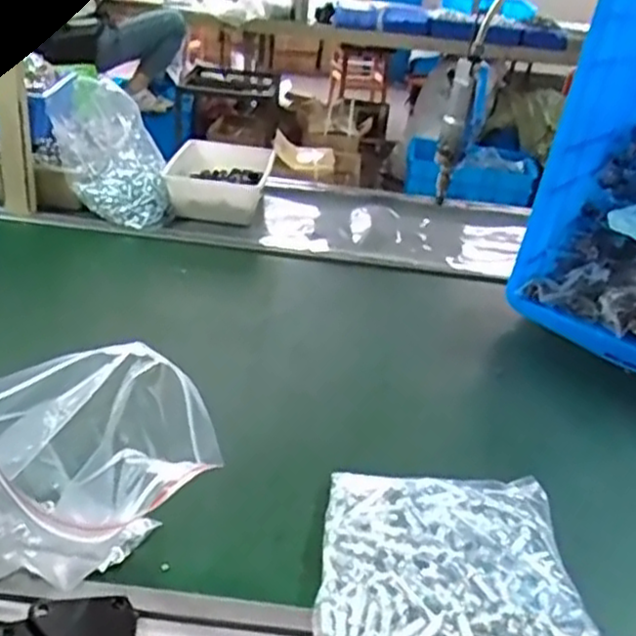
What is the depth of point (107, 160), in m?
1.09
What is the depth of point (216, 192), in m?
1.17
